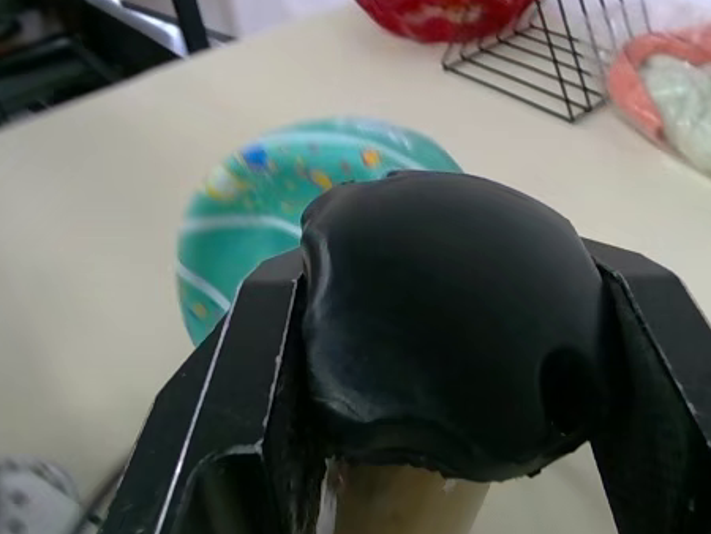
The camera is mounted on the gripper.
**Question:** What depth would a depth sensor at the camera report for the black handle at 438,321? I need it in meters.
**Answer:** 0.064

**Question:** How much greater is the camera distance to point 686,185 than to point 463,386? I need it in meters.
**Answer:** 0.441

**Question:** please estimate depth for point 291,340
I need it in meters.
**Answer:** 0.068

**Question:** Quick one: point 541,280 or point 348,473, which is farther out from the camera?
**Answer:** point 348,473

**Question:** Please report the distance between the lens and point 430,304. I need it in meters.
**Answer:** 0.065

